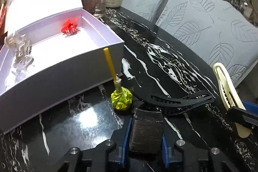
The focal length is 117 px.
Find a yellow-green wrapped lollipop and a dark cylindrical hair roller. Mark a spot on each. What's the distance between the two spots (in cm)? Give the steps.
Yellow-green wrapped lollipop: pixel (121, 100), depth ≈ 12.3 cm
Dark cylindrical hair roller: pixel (146, 132), depth ≈ 8.8 cm
Gap across the image ≈ 3.4 cm
Depth gap = 12.3 − 8.8 = 3.5 cm
Straight-line distance = √(gap across the image² + depth gap²) = √(3.4² + 3.5²) = 4.9 cm
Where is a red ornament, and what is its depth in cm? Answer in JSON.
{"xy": [70, 25], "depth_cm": 21.1}
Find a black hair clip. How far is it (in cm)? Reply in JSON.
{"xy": [173, 101], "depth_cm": 14.2}
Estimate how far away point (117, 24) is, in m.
0.300
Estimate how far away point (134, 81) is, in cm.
17.4
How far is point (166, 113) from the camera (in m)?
0.148
